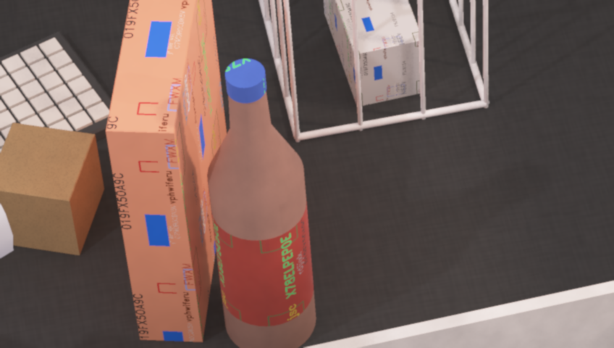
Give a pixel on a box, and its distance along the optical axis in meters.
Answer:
(167, 161), 2.045 meters

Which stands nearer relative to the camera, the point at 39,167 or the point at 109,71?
the point at 39,167

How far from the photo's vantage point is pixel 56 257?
228.6 centimetres

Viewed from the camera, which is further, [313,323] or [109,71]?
[109,71]

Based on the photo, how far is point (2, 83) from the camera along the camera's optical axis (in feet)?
7.87

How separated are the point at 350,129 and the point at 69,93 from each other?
25.5 cm

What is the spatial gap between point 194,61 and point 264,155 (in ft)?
0.38

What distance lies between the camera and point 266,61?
7.951ft

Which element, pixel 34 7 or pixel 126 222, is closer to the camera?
pixel 126 222

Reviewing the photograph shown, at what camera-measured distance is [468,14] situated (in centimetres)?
244.9

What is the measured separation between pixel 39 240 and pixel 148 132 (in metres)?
0.29

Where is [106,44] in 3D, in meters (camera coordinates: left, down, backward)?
(0.184, -0.119, -2.448)

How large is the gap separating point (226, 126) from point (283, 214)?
310 millimetres

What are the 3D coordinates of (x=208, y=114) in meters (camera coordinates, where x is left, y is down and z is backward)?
(0.081, -0.049, -2.209)

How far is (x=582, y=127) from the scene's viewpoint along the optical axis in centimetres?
235.1

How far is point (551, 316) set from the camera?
6.828ft

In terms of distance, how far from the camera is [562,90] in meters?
2.38

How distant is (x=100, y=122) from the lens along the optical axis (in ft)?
7.76
